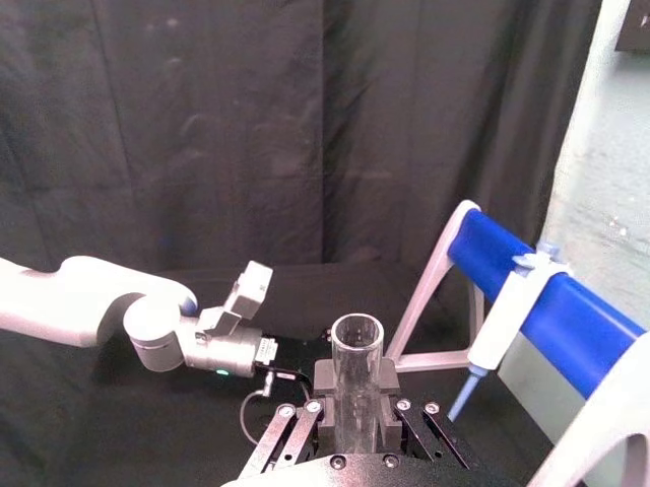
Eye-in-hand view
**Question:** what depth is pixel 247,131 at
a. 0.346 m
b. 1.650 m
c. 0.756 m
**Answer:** c.

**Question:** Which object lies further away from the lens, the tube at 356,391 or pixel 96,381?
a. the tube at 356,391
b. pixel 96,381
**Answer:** b.

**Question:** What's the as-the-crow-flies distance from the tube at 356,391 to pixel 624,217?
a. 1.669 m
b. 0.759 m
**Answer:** b.

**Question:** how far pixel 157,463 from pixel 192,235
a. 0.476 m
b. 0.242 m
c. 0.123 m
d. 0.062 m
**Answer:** a.

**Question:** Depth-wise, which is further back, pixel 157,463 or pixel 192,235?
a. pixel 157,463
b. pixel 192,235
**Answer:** b.

